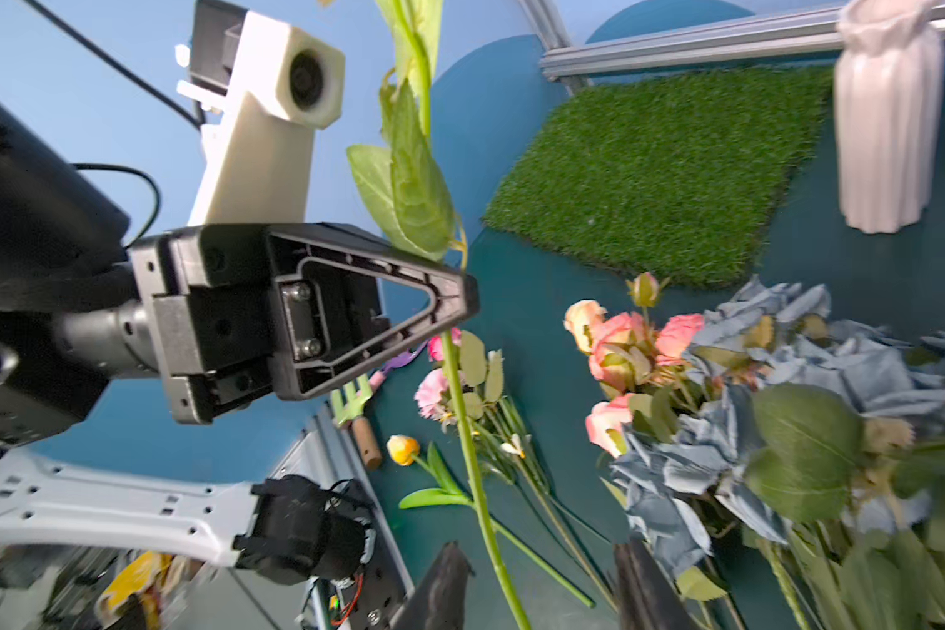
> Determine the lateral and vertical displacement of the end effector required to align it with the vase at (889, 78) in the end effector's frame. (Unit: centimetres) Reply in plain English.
The alignment correction needed for the vase at (889, 78) in the end effector's frame is 23.6cm to the right and 10.4cm up.
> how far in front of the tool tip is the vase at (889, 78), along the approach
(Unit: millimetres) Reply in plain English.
Measured along the approach axis, the fingertips are short of the vase at (889, 78) by 259mm.
